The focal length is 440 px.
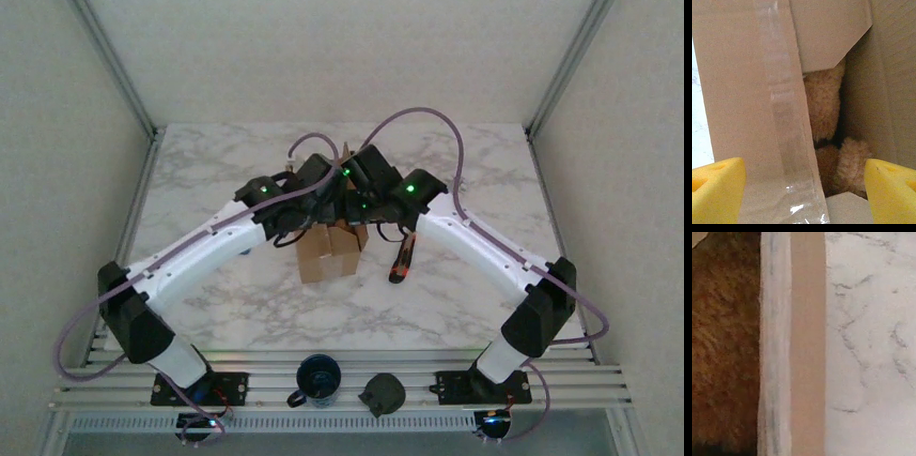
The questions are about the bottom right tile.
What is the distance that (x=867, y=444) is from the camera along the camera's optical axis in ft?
0.999

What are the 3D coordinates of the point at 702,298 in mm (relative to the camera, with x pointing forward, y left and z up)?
(163, 37, 16)

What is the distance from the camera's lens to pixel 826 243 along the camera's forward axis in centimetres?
35.0

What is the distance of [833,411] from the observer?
0.314 meters

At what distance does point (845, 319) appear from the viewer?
0.331 m

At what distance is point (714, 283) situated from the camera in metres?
0.162

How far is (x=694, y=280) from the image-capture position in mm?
162

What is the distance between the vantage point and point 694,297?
6.40 inches

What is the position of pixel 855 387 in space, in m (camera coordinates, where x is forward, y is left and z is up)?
(0.317, -0.036, -0.031)

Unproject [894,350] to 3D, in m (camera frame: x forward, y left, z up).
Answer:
(0.321, -0.064, -0.005)

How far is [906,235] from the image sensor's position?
0.343 meters

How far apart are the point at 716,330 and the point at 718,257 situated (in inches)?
1.02

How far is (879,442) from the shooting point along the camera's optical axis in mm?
304
